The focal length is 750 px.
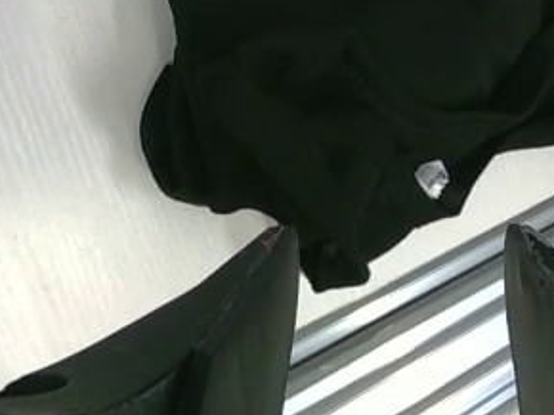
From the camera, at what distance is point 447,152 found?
30.9 cm

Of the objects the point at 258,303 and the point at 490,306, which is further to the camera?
the point at 490,306

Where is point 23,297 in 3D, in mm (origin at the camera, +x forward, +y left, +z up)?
(315, 98, -34)

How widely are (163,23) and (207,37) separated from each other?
0.038 m

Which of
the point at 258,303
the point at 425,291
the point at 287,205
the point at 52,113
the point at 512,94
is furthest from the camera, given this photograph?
the point at 425,291

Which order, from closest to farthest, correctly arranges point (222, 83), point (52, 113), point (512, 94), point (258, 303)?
1. point (258, 303)
2. point (222, 83)
3. point (52, 113)
4. point (512, 94)

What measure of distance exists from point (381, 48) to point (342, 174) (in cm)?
5.2

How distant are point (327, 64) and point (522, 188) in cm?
18.9

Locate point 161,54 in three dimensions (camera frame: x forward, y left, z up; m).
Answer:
(0.316, 0.047, 0.064)

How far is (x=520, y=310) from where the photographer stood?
12.3cm

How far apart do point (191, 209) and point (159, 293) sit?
1.51 inches

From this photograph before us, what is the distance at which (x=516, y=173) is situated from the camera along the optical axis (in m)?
0.399

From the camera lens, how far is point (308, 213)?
0.266 meters

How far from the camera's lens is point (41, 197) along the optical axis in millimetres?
310

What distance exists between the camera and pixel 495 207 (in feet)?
1.305

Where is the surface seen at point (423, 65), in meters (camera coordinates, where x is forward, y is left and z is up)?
(0.286, -0.057, 0.056)

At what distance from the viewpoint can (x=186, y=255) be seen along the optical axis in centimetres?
33.7

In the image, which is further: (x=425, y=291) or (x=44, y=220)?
(x=425, y=291)

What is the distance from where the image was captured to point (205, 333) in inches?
3.64

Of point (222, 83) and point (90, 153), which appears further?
point (90, 153)

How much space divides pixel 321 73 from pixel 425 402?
0.213m

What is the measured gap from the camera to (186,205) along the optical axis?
333 mm

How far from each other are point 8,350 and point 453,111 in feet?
0.656
